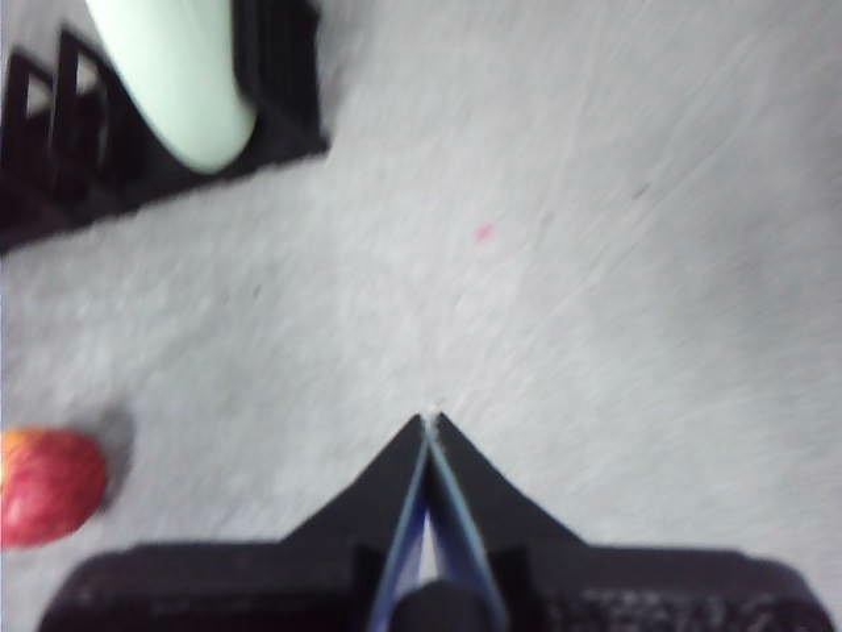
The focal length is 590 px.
Question: Does the apple come after or before the image centre in a left-to-right scan?
Answer: before

Question: To move the apple toward the middle of the image, do I slide it left or right?
Answer: right

Question: Assuming x increases rightward, does the green plate at 173,73 have a smaller x-coordinate than the image's centre pixel?
Answer: yes

